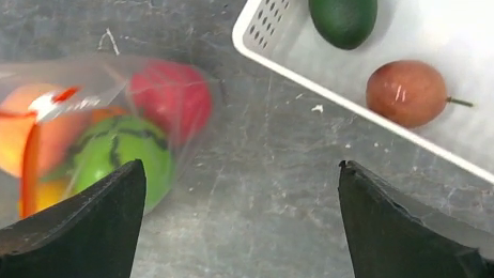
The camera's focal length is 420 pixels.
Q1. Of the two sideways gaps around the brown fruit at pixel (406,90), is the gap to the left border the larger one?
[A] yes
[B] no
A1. [A]

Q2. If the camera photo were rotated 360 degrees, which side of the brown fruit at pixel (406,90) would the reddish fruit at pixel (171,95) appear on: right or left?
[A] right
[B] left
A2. [B]

